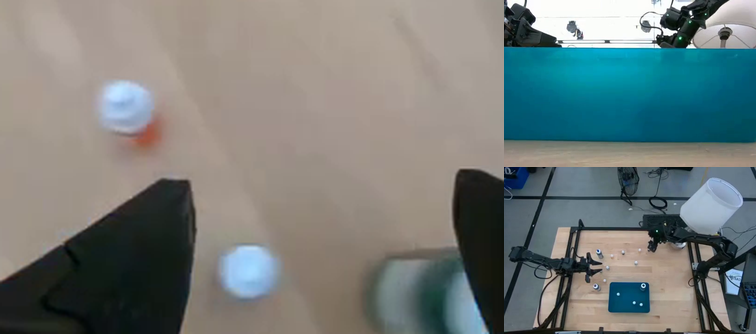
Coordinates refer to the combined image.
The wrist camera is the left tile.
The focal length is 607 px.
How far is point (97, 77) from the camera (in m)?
0.245
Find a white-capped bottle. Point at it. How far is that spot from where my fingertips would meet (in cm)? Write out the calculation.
Where the fingertips would meet: pixel (329, 194), depth ≈ 10.9 cm
White-capped bottle: pixel (248, 273), depth ≈ 19.1 cm
Forward = object depth - fingertip depth = 19.1 - 10.9 = 8.2 cm
Right of the fingertips ≈ -1.8 cm
Down from the fingertips ≈ 3.9 cm
Total distance = √(forward² + right² + down²) = √(8.2² + (-1.8)² + 3.9²) = 9.3 cm
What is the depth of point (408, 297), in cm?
18.4
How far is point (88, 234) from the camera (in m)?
0.077
